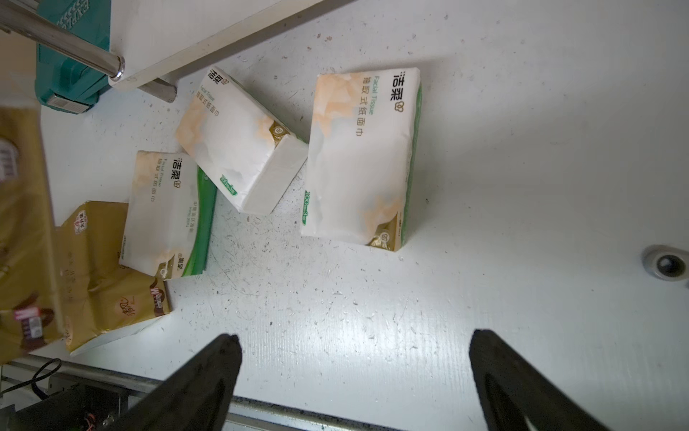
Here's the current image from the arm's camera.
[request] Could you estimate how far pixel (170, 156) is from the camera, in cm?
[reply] approx. 27.6 centimeters
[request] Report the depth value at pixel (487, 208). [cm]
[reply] approx. 21.2 centimeters
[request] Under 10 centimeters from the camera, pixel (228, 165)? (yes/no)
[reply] no
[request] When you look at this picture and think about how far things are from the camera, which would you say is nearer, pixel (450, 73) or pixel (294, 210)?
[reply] pixel (450, 73)
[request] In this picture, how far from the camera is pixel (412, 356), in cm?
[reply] approx. 22.3 centimeters
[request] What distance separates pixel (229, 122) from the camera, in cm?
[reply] approx. 24.6 centimeters
